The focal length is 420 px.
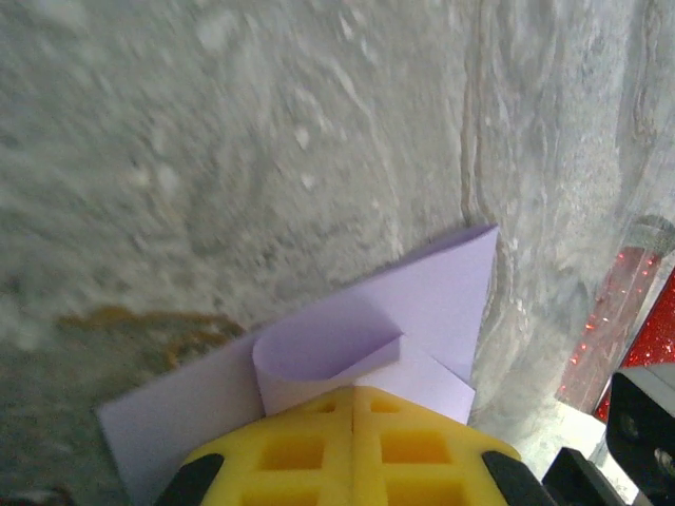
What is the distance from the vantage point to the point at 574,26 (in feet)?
0.364

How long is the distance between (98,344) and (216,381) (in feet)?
0.066

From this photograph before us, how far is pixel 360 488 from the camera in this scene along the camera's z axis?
0.181ft

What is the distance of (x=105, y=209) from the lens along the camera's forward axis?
4.7 centimetres

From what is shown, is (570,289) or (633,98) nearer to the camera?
(633,98)

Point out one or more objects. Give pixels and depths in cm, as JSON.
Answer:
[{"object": "paper", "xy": [327, 354], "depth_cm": 8.3}]

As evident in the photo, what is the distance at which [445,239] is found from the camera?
101mm

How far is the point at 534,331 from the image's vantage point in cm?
17.9

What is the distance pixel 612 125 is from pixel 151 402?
18.2 cm

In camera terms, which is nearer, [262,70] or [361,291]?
[262,70]

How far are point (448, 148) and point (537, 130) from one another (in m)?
0.044

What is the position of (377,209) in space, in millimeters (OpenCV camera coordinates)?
(7, -8, 79)

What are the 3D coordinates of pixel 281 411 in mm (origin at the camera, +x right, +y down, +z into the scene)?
(-12, 30, 77)

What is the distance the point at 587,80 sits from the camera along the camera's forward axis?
0.424 feet

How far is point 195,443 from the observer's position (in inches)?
2.63

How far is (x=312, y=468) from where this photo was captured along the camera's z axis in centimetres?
7.1

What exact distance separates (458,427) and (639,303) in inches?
16.04

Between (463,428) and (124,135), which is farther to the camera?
(463,428)
